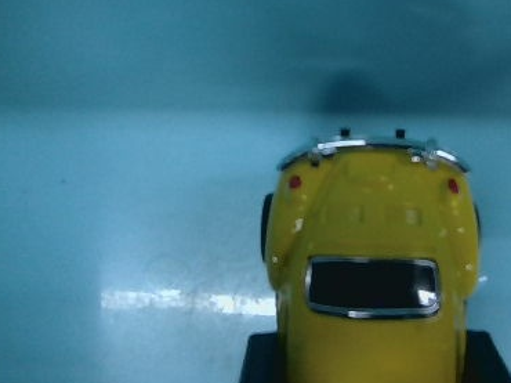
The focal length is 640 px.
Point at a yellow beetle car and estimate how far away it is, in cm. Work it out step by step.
Pixel: (370, 224)
Edge pixels: (276, 300), (466, 300)
Apparent size = 466 − 276 = 190 px
Physical size ≈ 3.9 cm
Depth = focal length × physical size ÷ apparent size = 640 × 3.9 ÷ 190 = 13.1 cm
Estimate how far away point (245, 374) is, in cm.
12.7
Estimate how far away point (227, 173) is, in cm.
17.7
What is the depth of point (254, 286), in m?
0.19
